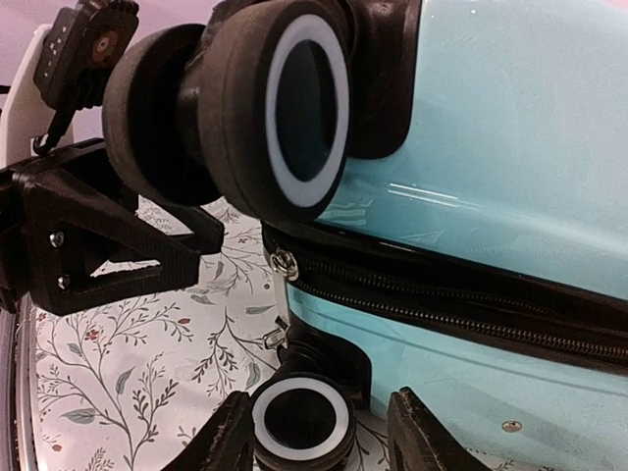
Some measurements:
**Find the real distance, not the image one, between the point at <339, 289> and the point at <70, 25>. I need it in cm.**
~15.1 centimetres

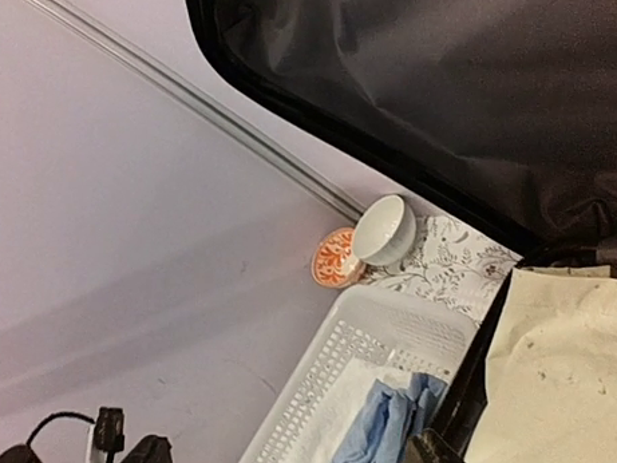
**Find the real distance, not the image one, between the point at <608, 395> and the point at <78, 316>. I need it in cm.**
~71.2 centimetres

